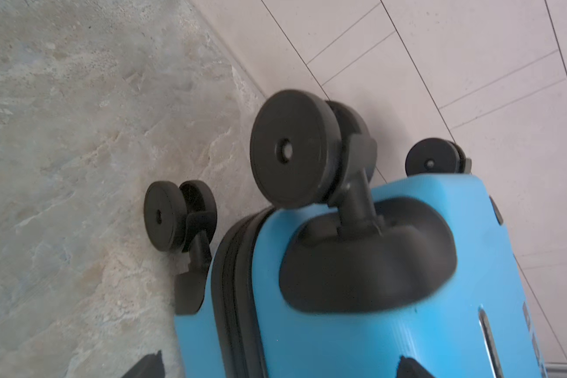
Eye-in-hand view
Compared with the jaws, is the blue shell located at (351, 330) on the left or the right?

right

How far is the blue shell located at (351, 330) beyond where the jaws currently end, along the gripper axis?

about 3.2 cm

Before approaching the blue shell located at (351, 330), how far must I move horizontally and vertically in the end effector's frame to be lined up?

3.3 cm right, 2.1 cm down

